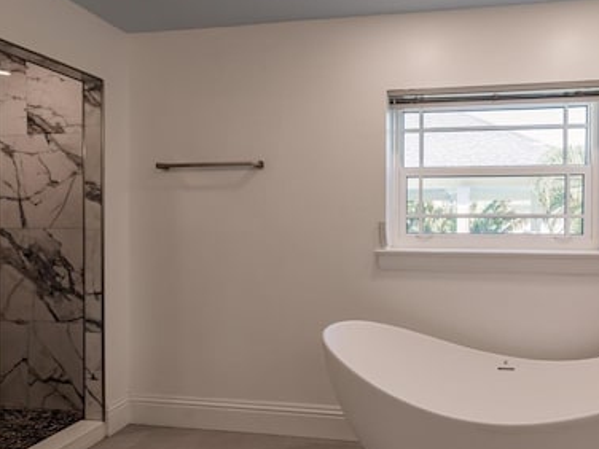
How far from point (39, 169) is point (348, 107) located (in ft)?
5.90

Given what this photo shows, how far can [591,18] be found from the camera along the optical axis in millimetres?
1900

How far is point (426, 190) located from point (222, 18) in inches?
53.4

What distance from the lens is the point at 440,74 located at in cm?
215

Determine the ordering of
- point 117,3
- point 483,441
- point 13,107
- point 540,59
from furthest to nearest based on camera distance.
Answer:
point 13,107 → point 117,3 → point 540,59 → point 483,441

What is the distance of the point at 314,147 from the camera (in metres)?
2.36

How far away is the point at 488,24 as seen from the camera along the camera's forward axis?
2.07 meters

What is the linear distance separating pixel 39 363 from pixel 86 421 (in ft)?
1.85

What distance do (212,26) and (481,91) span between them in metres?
1.44

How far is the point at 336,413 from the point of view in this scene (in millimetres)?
2329

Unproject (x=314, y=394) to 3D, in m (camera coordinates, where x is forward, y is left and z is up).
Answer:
(2.37, -0.09, -0.88)

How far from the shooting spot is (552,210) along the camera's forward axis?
6.98 feet

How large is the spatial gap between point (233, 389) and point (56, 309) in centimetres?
112

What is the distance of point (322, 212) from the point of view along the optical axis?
7.70ft

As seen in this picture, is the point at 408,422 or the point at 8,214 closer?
the point at 408,422

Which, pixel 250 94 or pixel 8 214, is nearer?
pixel 250 94

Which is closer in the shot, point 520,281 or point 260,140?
point 520,281

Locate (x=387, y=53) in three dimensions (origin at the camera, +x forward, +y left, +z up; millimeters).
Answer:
(2234, -449, 855)

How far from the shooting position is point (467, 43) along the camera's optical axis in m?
2.10

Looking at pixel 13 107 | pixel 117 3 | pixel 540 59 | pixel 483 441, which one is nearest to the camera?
pixel 483 441

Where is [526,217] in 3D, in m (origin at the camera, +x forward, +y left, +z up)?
(2.16, -1.16, 0.04)

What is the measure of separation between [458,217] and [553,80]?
31.5 inches

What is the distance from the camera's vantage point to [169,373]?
8.65 ft
